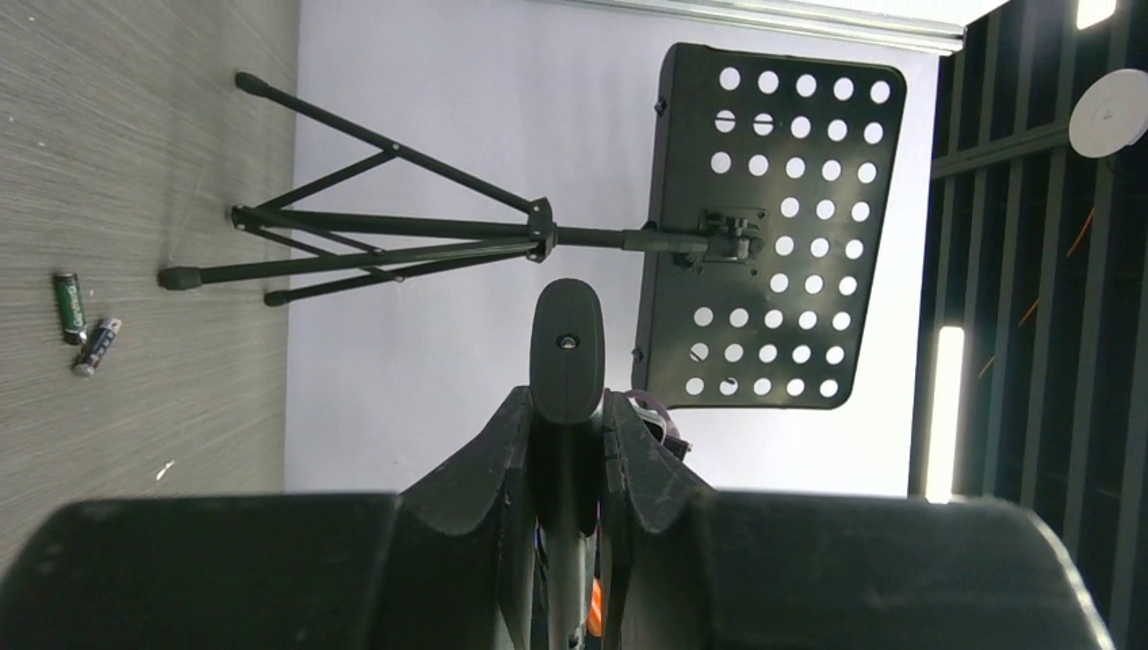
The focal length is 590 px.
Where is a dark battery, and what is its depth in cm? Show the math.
Pixel: (94, 352)
Endpoints: (80, 375), (113, 318)
Span in pixels = sqrt((113 - 80)**2 + (375 - 318)**2) = 66 px
True span ~ 4.1 cm
Depth = focal length * true span / span in pixels = 590 * 4.1 / 66 = 36.7 cm
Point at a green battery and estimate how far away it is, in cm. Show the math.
Pixel: (65, 280)
Endpoints: (64, 272), (77, 344)
Span in pixels = sqrt((77 - 64)**2 + (344 - 272)**2) = 73 px
True span ~ 4.3 cm
Depth = focal length * true span / span in pixels = 590 * 4.3 / 73 = 34.8 cm
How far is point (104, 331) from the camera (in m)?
0.37
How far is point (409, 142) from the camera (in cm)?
77.6
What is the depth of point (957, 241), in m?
2.28
